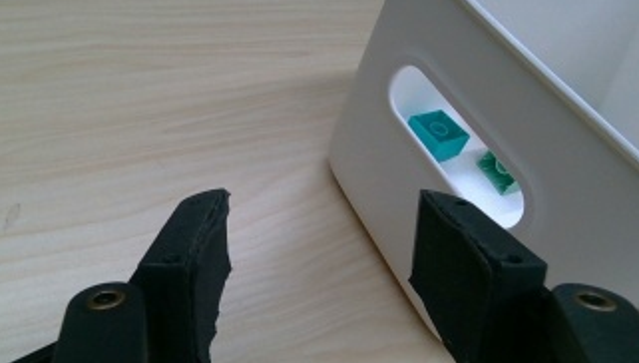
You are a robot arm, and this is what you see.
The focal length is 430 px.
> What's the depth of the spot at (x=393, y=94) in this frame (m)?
0.217 m, roughly.
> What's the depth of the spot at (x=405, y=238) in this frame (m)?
0.230 m, roughly.
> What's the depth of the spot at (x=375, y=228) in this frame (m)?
0.253 m, roughly.
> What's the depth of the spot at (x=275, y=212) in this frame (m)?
0.265 m, roughly.
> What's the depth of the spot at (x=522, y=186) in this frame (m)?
0.164 m, roughly.
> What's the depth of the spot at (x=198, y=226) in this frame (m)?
0.086 m, roughly.
